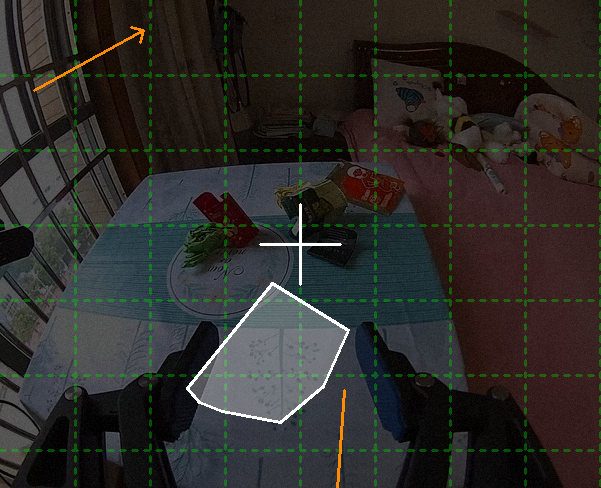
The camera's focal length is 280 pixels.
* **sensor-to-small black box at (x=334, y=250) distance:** 42.6 cm
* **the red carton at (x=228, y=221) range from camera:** 42.0 cm
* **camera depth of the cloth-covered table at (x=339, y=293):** 37.9 cm
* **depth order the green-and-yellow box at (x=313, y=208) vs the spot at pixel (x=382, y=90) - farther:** The spot at pixel (x=382, y=90)
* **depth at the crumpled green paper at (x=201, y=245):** 42.0 cm
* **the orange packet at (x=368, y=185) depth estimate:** 53.9 cm
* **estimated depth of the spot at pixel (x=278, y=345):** 32.4 cm
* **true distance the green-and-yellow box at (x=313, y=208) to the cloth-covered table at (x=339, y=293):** 13.9 cm
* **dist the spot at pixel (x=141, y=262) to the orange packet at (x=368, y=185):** 46.7 cm
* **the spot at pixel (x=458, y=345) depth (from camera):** 30.1 cm
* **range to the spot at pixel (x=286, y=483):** 19.9 cm
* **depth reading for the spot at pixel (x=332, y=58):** 130.1 cm
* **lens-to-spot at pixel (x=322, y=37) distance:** 121.5 cm
